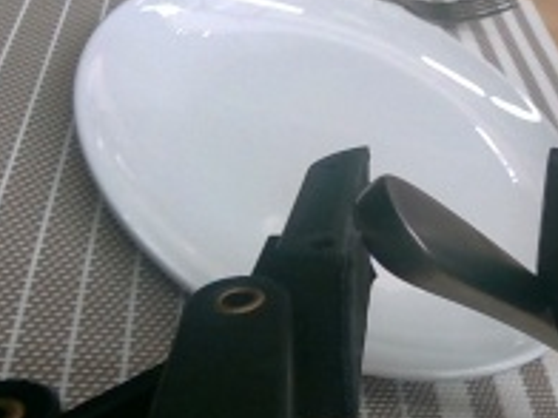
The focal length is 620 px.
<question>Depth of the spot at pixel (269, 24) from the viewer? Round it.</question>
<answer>11 inches</answer>
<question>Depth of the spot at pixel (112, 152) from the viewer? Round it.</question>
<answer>8 inches</answer>
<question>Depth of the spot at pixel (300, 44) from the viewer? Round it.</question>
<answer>11 inches</answer>
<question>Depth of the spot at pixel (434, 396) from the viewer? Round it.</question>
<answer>7 inches</answer>
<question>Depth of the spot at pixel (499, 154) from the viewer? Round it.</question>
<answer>11 inches</answer>
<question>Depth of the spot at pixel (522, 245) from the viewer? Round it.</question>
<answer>9 inches</answer>
